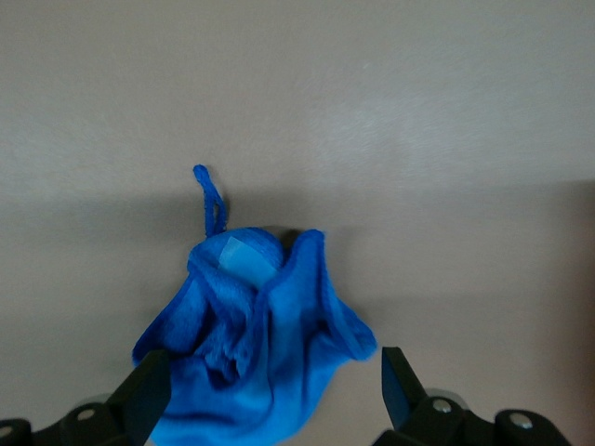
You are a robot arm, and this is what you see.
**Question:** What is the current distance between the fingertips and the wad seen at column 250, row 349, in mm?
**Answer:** 33 mm

